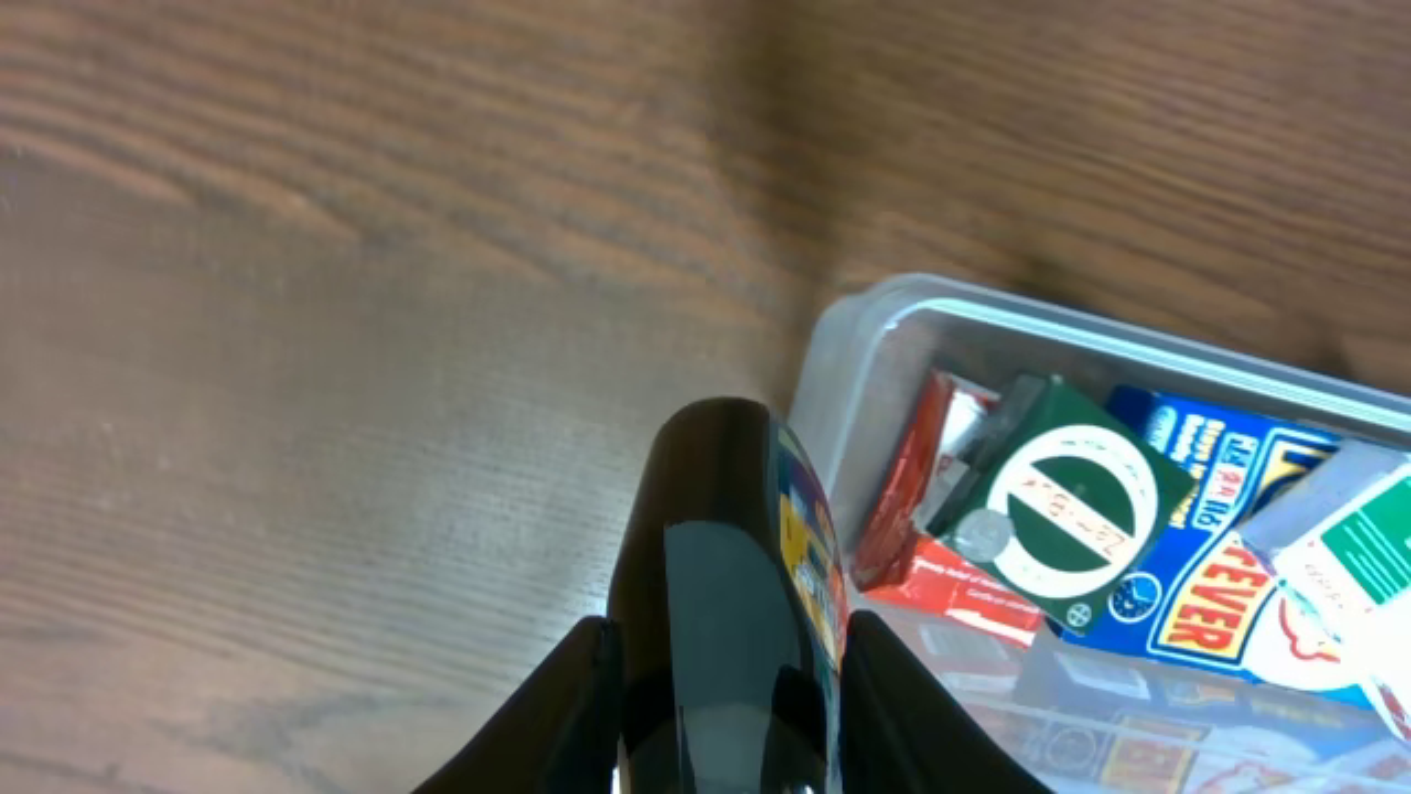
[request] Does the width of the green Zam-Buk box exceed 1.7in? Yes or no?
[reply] Yes.
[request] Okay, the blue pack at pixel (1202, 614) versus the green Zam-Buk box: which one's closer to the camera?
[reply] The green Zam-Buk box.
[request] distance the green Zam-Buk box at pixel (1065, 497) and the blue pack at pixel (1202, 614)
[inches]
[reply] 4.3in.
